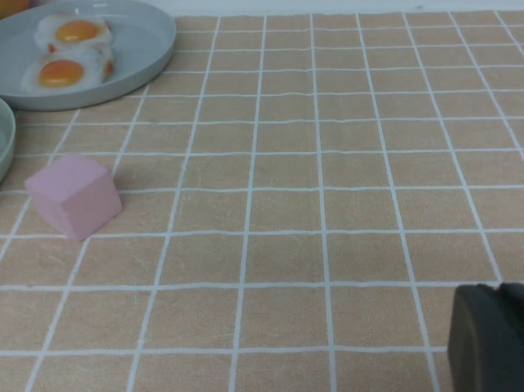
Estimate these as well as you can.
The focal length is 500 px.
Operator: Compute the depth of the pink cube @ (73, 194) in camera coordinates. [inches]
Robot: Relative to the camera, the pink cube @ (73, 194) sits at a depth of 11.3 inches.
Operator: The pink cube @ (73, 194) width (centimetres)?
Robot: Measured across, the pink cube @ (73, 194) comes to 5.1 centimetres.
